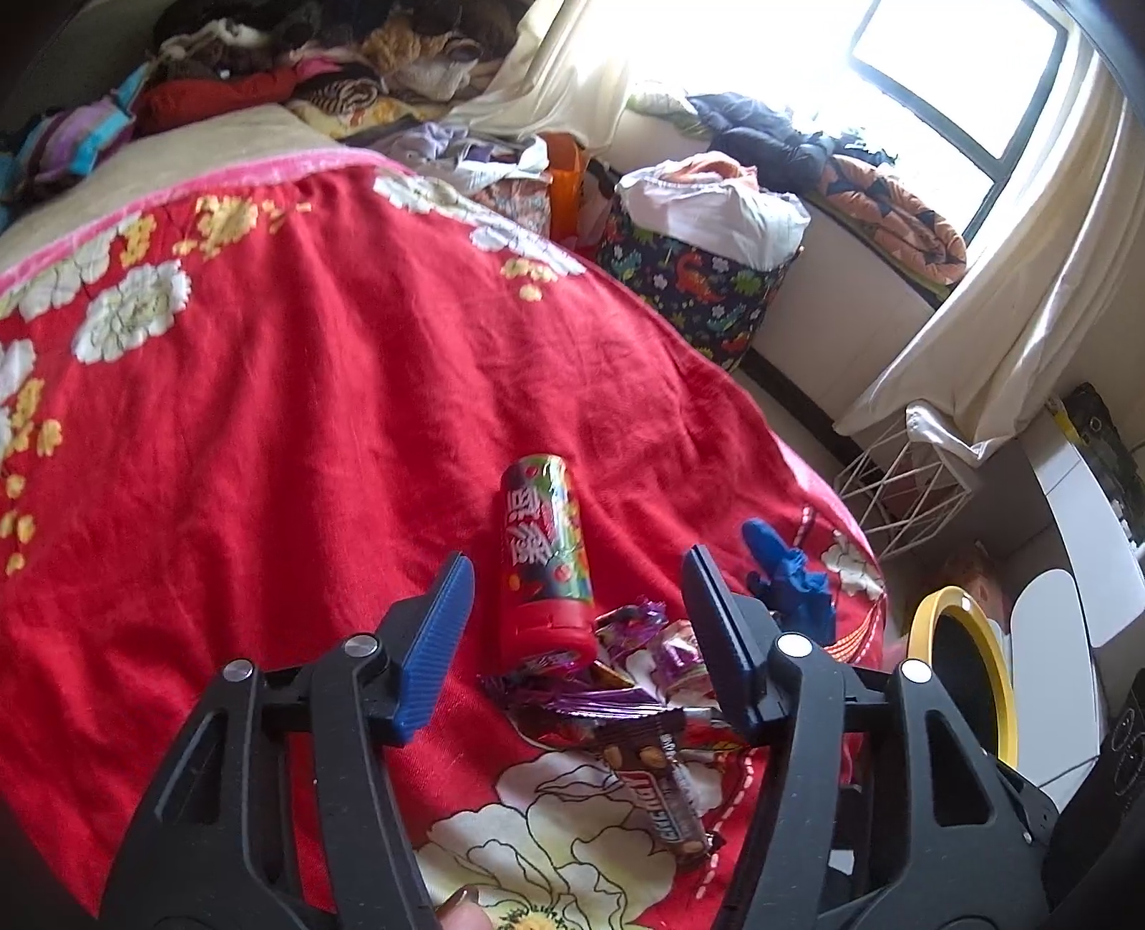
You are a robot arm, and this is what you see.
Q1. Calling sorted(objects, key=lambda o: o.y) on pixel coordinates with y pointing down, which is first, the brown snack-bar wrapper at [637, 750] or the red candy tube?
A1. the red candy tube

Q2. With y measured downward from the top of the image, whose center has the lower y number, the red candy tube or the brown snack-bar wrapper?
A2. the red candy tube

